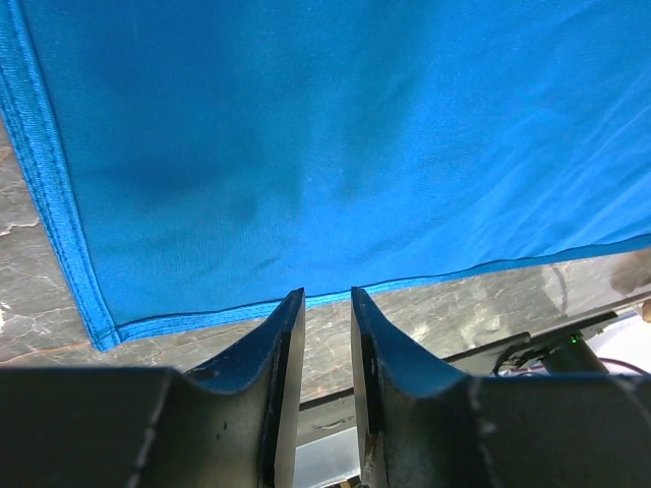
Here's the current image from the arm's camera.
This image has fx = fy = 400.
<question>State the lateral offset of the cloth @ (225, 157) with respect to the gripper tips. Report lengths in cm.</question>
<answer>left by 3.4 centimeters</answer>
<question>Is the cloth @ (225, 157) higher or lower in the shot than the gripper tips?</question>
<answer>higher</answer>
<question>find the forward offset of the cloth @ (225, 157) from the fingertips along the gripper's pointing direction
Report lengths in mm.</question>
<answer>around 28 millimeters</answer>
